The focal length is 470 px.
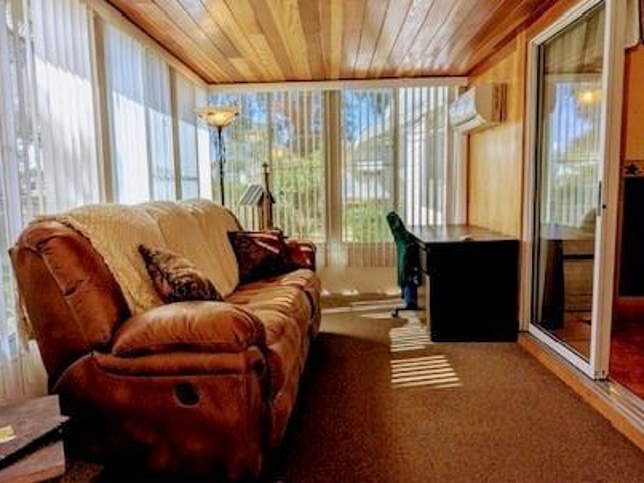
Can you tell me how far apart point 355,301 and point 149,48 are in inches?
113

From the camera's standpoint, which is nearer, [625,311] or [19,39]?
[19,39]

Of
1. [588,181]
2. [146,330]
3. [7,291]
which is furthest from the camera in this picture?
[588,181]

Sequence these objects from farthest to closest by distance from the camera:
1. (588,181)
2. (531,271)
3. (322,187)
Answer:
(322,187), (531,271), (588,181)

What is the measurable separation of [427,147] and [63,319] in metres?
3.98

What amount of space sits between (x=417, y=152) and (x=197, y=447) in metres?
3.90

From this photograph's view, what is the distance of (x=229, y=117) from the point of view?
407cm

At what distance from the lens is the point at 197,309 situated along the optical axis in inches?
68.4

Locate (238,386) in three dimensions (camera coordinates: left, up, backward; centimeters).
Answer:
(30, -52, -167)

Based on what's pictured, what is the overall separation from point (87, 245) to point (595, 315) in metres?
2.47

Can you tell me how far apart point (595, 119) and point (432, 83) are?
92.7 inches

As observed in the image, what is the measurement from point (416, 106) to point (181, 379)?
401 centimetres

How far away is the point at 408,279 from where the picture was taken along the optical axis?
3857mm

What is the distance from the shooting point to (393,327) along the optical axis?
3821 millimetres

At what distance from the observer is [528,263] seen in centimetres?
337

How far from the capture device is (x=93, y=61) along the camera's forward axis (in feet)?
8.71

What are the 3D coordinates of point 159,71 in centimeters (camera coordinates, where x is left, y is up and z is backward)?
(130, 135, -369)

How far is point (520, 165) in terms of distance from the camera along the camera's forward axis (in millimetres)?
3401

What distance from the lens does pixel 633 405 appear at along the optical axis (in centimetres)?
220

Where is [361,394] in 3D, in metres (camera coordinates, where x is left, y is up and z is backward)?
(-0.22, -0.84, -2.57)

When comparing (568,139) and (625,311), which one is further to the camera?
(625,311)

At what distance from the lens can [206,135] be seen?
4926 mm

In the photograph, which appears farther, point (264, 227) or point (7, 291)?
point (264, 227)
